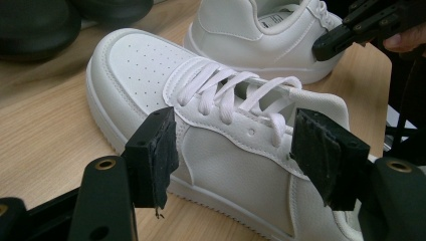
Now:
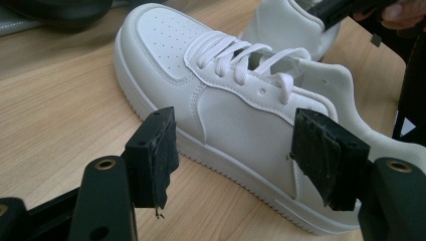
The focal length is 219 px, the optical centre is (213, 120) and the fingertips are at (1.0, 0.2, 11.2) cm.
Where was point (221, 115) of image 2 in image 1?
[208, 157]
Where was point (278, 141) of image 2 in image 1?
[271, 183]
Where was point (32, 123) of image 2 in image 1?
out of view
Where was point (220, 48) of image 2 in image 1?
[203, 80]
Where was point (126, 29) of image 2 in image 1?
[96, 62]
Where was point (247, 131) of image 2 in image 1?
[238, 172]
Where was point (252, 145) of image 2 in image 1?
[244, 186]
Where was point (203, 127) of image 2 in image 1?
[189, 169]
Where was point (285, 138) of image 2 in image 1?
[278, 181]
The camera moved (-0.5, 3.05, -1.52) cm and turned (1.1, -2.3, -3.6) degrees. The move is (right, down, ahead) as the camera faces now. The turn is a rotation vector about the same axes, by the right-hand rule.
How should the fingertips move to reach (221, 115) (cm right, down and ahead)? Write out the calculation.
Same point in image 1: (208, 157)
Lens distortion: small
Corrected for the turn = (208, 157) rotated by (-1.1, 2.3, 3.6) degrees = (214, 161)
Disparity in y = 161 − 115 = 46 px
Pixels from centre = 161 − 120 = 41 px
Depth = (focal length × move down − pixels from centre × move ahead) / disparity = (219 × 3.05 − 41 × (-1.52)) / 46 = (667.95 − (-62.32)) / 46 = 730.27 / 46 = 15.9 cm
Right of the camera = (x − centre x) × depth / focal length = (221 − 213) × 15.9 / 219 = 0.6 cm
Down from the camera = (y − centre y) × depth / focal length = (115 − 120) × 15.9 / 219 = -0.4 cm
From the fingertips = (right, down, depth) − fingertips = (0.6, -0.4, 15.9) − (1.0, 0.2, 11.2) = (-0.4, -0.6, 4.7) cm
Is that point where the fingertips would close? no
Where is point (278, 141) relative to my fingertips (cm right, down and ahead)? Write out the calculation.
Same point in image 1: (271, 183)
Lens distortion: small
Corrected for the turn = (271, 183) rotated by (-1.1, 2.3, 3.6) degrees = (277, 192)
Disparity in y = 192 − 141 = 51 px
Pixels from centre = 192 − 120 = 72 px
Depth = (focal length × move down − pixels from centre × move ahead) / disparity = (219 × 3.05 − 72 × (-1.52)) / 51 = (667.95 − (-109.44)) / 51 = 777.39 / 51 = 15.2 cm
Right of the camera = (x − centre x) × depth / focal length = (278 − 213) × 15.2 / 219 = 4.5 cm
Down from the camera = (y − centre y) × depth / focal length = (141 − 120) × 15.2 / 219 = 1.5 cm
From the fingertips = (right, down, depth) − fingertips = (4.5, 1.5, 15.2) − (1.0, 0.2, 11.2) = (3.5, 1.3, 4.0) cm
Is that point where the fingertips would close? no
